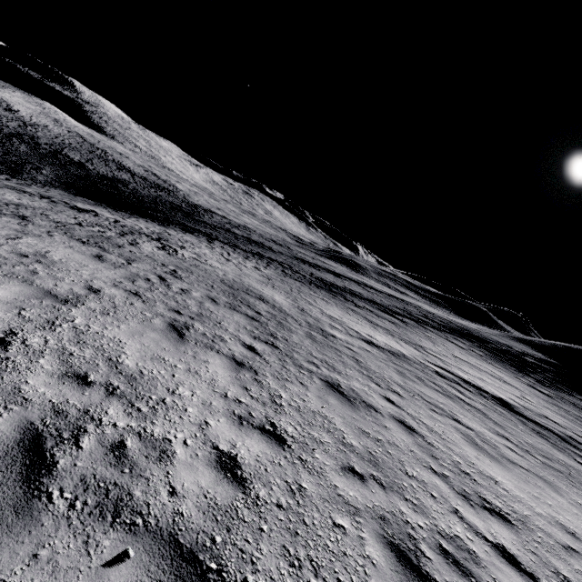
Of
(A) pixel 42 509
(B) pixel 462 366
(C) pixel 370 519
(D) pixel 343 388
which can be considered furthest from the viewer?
(B) pixel 462 366

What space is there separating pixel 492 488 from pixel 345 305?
20584 mm

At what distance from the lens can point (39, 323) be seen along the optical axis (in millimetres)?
4844

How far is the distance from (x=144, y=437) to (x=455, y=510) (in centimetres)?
475

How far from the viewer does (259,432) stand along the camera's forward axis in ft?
14.5

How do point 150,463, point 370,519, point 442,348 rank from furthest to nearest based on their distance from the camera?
point 442,348 → point 370,519 → point 150,463

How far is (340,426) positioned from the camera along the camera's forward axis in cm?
558

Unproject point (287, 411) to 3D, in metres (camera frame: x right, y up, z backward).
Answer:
(-0.06, -2.21, -5.34)

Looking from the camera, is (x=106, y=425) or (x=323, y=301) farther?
(x=323, y=301)

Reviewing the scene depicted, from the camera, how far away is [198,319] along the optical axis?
815cm

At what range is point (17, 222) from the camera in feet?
35.6

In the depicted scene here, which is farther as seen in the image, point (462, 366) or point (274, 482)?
point (462, 366)

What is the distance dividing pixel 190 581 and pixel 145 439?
1.55 metres

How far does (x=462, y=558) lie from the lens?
3658 mm

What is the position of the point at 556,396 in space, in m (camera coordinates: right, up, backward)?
(20.78, -8.23, -22.81)

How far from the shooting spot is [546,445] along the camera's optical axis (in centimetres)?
1101

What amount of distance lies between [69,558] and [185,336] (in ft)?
15.6

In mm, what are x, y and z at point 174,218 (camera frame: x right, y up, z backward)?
(-20091, 12430, -50031)

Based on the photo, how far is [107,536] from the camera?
92.5 inches

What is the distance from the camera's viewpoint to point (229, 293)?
514 inches

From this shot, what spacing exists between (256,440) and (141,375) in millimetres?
2075

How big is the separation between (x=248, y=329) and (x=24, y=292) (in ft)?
17.4

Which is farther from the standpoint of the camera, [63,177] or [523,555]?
[63,177]
